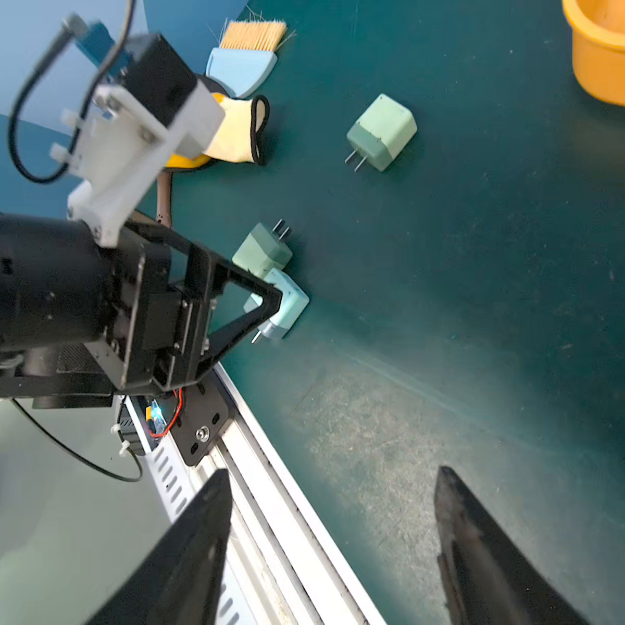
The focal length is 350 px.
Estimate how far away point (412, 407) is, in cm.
25.3
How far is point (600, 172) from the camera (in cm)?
23.2
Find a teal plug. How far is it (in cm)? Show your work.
Pixel: (382, 131)
Endpoints: (357, 120), (398, 154)
Span in pixels = √((398 - 357)² + (154 - 120)²) = 53 px
Real span ≈ 4.5 cm
Distance = focal length × real span / span in pixels = 350 × 4.5 / 53 = 29.7 cm
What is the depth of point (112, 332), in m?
0.172
